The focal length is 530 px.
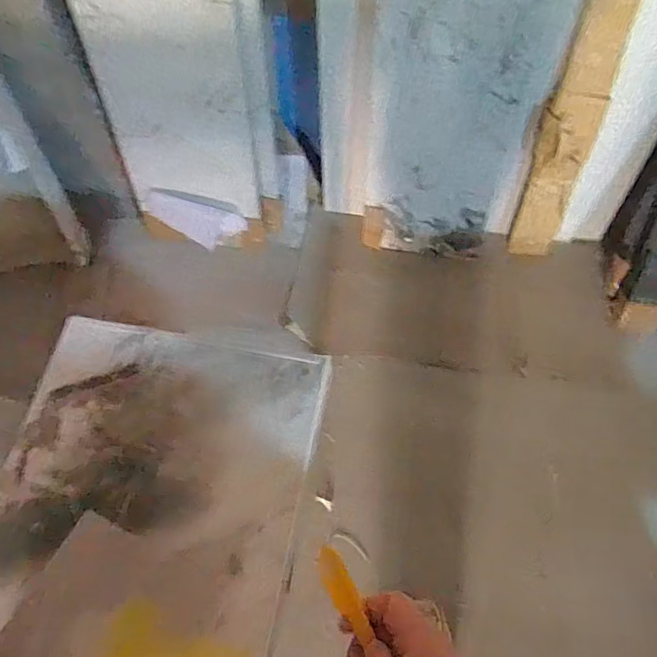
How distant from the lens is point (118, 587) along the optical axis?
40.8 centimetres

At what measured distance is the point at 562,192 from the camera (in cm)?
128.5

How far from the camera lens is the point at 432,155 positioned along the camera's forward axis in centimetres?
129.5

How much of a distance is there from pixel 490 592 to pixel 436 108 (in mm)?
1106

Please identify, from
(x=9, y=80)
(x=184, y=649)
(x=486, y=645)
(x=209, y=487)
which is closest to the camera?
(x=184, y=649)

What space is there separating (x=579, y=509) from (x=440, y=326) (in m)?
0.555

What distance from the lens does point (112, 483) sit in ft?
1.656

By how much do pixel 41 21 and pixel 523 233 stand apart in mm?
1239

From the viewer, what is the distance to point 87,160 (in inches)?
55.97

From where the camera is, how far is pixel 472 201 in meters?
1.381

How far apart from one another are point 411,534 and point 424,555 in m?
0.052

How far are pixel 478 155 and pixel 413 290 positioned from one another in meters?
0.388

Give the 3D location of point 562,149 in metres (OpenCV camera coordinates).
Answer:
(0.531, -0.404, 1.212)

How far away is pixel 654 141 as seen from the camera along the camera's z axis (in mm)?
1200

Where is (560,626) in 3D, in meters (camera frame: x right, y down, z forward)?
(0.511, 0.656, 1.132)

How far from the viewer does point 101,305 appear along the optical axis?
154.4 centimetres

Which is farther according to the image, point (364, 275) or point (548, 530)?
point (364, 275)

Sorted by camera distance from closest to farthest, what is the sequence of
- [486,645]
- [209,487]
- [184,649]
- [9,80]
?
[184,649]
[209,487]
[486,645]
[9,80]

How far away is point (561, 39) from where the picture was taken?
1.052 metres

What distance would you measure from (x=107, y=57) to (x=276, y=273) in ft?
2.122

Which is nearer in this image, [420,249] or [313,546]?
[313,546]

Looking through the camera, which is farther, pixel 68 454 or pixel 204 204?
pixel 204 204

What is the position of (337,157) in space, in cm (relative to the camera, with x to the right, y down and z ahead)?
(2.5, -46.0, 145.5)
